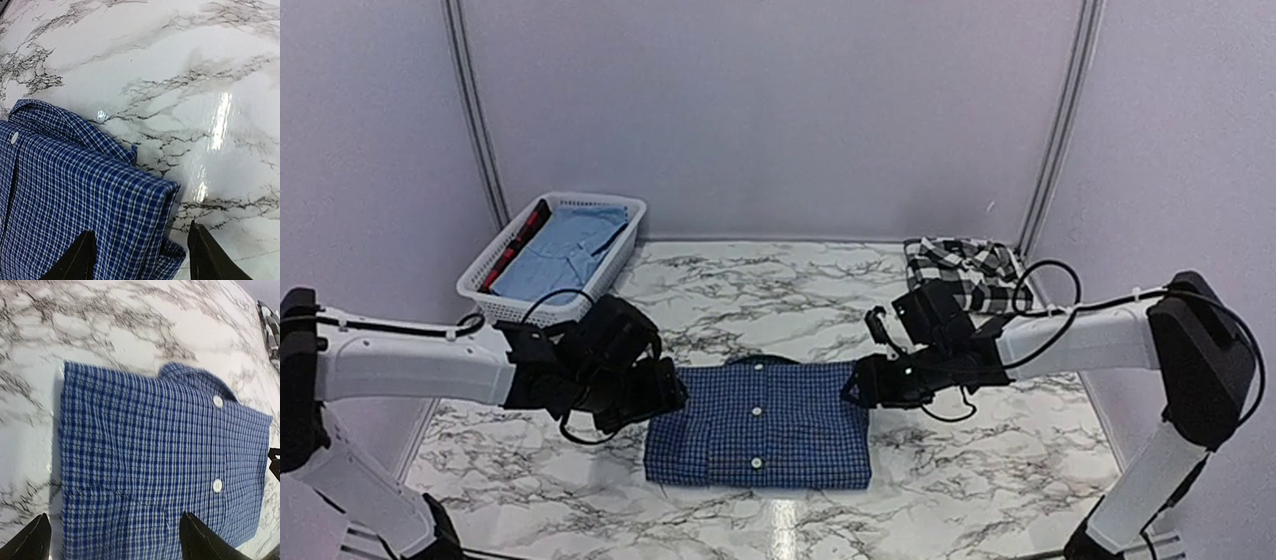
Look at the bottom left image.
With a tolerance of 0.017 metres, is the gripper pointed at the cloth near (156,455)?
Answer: No
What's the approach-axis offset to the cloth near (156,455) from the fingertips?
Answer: The cloth near (156,455): 7.2 centimetres.
